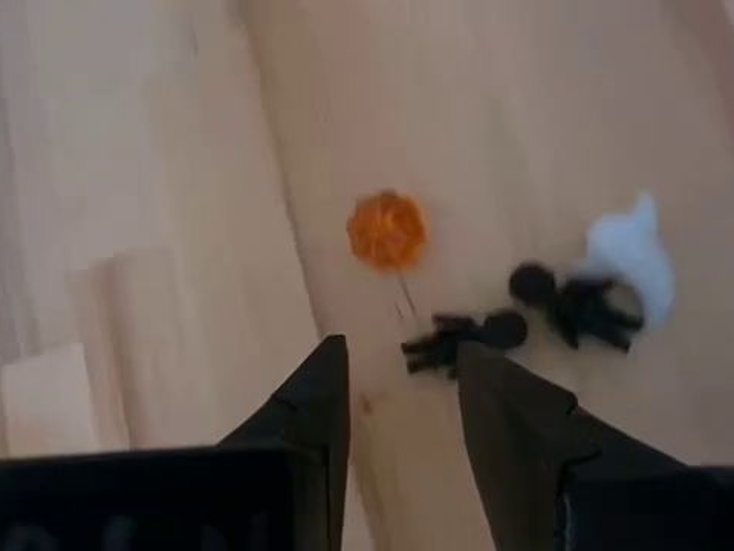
**Question:** Along the approach direction, how far is the translucent orange pumpkin @ <387, 224> past the fingertips in centimetres? Answer in JSON.
**Answer:** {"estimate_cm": 4.8}

**Question:** Compute the lateral displacement of the translucent orange pumpkin @ <387, 224> from the center of the fingertips. In centimetres, please. Answer in JSON. Positive means right.
**Answer:** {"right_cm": -1.0}

**Question:** Work out whether, in its camera frame, the gripper shifts up or down to point straight at the translucent orange pumpkin @ <387, 224>. Answer in JSON.
**Answer:** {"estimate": "up"}

